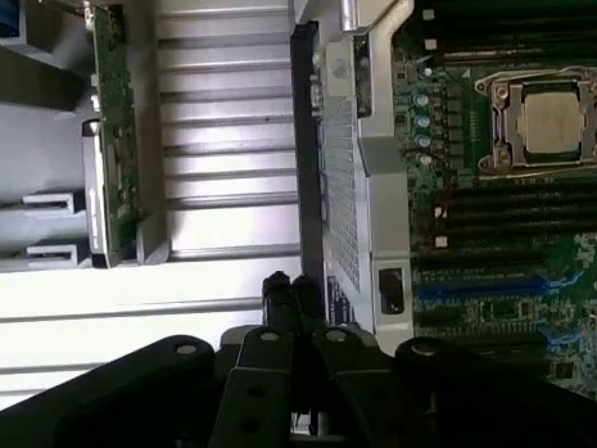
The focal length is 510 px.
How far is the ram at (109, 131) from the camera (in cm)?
30.8
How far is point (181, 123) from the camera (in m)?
0.38
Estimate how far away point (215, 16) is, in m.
0.37
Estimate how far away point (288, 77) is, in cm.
37.1
